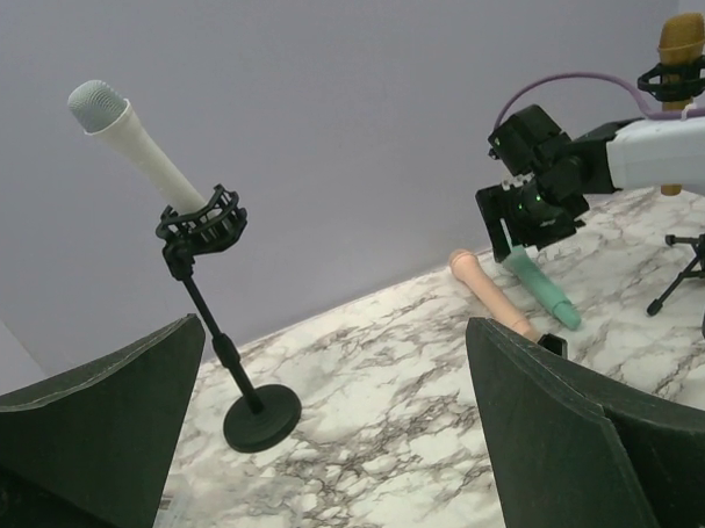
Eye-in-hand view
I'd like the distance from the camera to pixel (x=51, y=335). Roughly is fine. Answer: 71 centimetres
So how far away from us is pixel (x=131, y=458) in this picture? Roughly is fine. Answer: 10 centimetres
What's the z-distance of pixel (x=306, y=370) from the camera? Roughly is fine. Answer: 69 centimetres
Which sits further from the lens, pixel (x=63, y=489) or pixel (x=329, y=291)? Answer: Pixel (x=329, y=291)
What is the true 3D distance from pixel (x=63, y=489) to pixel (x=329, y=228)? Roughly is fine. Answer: 70 centimetres
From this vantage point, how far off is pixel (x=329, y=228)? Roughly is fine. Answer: 77 centimetres
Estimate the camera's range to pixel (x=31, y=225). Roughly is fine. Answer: 64 centimetres
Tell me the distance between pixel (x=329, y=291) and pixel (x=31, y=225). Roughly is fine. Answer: 46 centimetres
